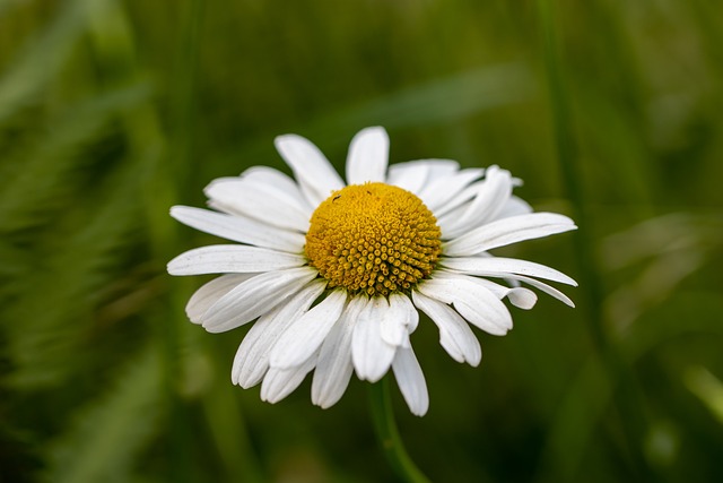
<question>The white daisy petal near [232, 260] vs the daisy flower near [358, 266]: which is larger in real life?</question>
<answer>It's the daisy flower.</answer>
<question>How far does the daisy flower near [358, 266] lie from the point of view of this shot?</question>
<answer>The depth is 12.7 cm.</answer>
